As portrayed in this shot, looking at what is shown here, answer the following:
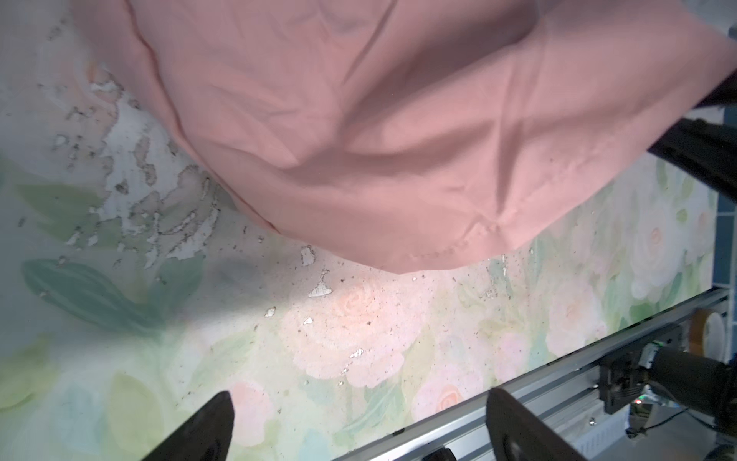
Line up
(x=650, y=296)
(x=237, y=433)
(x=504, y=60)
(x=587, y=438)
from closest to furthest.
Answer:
1. (x=504, y=60)
2. (x=237, y=433)
3. (x=587, y=438)
4. (x=650, y=296)

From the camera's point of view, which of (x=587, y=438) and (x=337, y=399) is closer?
(x=337, y=399)

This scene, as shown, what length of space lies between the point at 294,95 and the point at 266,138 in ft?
0.080

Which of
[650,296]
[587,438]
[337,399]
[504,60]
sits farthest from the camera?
[650,296]

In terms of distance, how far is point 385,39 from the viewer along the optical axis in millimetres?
131

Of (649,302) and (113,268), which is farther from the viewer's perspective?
(649,302)

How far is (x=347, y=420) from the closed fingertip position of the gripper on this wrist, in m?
0.126

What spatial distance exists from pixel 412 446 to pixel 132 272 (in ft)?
0.791

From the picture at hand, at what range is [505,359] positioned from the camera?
0.862ft

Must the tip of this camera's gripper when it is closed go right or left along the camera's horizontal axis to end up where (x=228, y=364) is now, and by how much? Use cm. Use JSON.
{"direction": "left", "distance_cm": 8.1}

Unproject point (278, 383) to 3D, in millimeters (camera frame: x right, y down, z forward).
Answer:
(-54, 83, 175)

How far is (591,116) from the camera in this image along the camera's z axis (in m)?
0.103

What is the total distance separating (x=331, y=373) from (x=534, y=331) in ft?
0.740

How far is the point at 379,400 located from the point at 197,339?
0.139 m

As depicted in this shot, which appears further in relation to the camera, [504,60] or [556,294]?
[556,294]

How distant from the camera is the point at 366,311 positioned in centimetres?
19.6

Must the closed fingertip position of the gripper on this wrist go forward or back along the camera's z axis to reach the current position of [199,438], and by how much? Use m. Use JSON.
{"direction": "back", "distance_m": 0.022}

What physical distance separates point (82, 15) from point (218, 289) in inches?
5.21

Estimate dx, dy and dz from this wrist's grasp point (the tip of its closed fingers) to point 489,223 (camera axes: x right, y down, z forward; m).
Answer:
(0.060, -0.062, 0.022)

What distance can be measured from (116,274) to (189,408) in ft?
0.274

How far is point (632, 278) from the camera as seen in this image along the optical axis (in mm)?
348

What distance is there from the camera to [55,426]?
132mm

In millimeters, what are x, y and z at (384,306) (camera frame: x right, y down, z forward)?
(20, 41, 202)

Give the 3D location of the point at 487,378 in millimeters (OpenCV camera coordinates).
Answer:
(127, 118, 255)

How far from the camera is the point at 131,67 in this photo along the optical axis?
0.109m

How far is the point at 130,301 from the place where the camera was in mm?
140

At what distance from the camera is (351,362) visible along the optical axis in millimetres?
195
